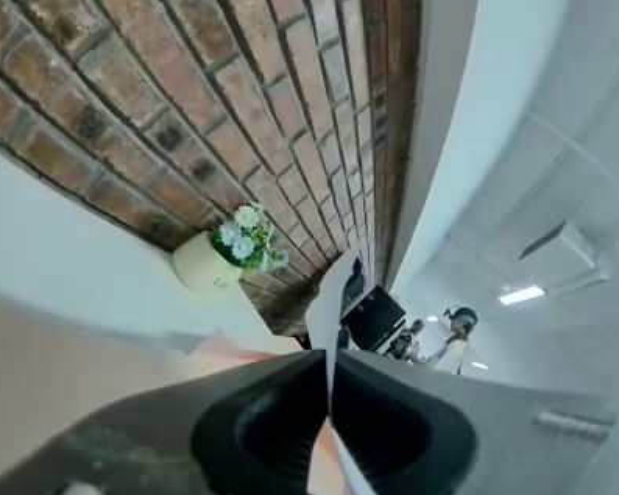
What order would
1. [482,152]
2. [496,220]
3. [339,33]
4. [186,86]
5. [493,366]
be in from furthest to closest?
[493,366] → [496,220] → [482,152] → [339,33] → [186,86]

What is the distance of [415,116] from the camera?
0.596 meters

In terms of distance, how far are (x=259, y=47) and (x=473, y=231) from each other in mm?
3705

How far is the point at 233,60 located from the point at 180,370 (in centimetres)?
37.9

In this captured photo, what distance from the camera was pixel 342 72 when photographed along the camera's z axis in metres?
0.367

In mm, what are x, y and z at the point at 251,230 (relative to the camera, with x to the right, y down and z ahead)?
(-91, -27, 367)

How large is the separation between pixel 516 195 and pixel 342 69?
278.1cm

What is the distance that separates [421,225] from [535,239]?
235.7 centimetres

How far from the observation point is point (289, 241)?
66.8 centimetres

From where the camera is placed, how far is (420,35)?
38.3 centimetres

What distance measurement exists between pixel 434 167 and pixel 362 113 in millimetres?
331

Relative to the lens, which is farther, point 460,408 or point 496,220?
point 496,220

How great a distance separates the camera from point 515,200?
6.824 ft

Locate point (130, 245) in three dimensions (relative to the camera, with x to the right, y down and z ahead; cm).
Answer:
(-26.0, 0.1, 29.8)

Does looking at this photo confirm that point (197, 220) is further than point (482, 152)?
No

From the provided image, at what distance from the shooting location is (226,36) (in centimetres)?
22.0

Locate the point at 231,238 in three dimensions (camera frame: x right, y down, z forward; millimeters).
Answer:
(-116, -13, 343)

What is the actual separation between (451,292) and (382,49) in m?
4.975

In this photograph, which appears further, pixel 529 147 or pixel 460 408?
pixel 529 147

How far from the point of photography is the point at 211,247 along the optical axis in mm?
374

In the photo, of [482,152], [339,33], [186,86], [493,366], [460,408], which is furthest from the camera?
[493,366]

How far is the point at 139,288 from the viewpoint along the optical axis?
0.260 meters

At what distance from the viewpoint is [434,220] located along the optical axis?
4.407ft
